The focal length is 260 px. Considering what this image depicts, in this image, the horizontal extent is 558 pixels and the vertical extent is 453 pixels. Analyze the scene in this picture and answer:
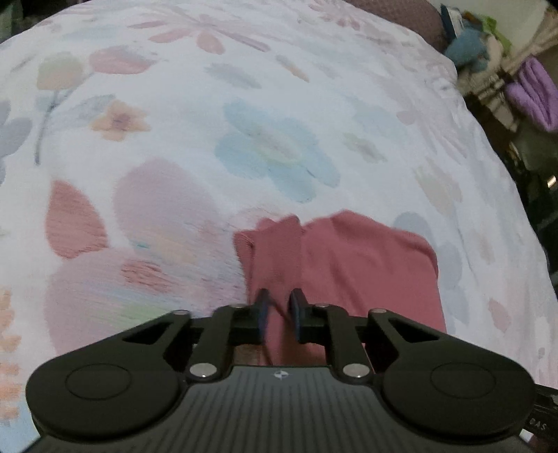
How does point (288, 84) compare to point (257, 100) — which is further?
point (288, 84)

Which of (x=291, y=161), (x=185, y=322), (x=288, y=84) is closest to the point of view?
(x=185, y=322)

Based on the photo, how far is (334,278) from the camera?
18.7 centimetres

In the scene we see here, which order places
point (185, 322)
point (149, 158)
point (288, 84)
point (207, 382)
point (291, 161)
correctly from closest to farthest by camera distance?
point (207, 382) → point (185, 322) → point (149, 158) → point (291, 161) → point (288, 84)

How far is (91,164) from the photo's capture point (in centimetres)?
18.9

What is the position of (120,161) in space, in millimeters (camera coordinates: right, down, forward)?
(-149, -66, 202)

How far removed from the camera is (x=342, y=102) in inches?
17.28

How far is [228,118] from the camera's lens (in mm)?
295

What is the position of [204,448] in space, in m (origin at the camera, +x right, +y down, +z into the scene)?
(-0.014, 0.041, 0.035)

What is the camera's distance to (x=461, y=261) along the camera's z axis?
0.338 metres

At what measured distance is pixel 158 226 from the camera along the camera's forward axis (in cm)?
17.9

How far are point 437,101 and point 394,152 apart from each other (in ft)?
2.296

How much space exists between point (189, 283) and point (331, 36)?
101.0cm

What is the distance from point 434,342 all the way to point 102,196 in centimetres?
22.9

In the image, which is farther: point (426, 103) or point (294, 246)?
point (426, 103)

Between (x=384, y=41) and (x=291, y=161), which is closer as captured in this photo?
(x=291, y=161)

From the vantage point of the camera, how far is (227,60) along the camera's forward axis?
37.8 centimetres

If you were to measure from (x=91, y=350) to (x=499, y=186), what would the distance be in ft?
3.328

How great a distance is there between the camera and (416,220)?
0.335m

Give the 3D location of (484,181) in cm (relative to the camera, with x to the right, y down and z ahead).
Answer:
(59.9, -15.0, 57.9)

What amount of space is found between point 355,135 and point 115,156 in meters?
0.344

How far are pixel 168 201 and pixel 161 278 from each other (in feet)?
0.217

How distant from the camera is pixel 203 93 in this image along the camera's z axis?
30.5 cm
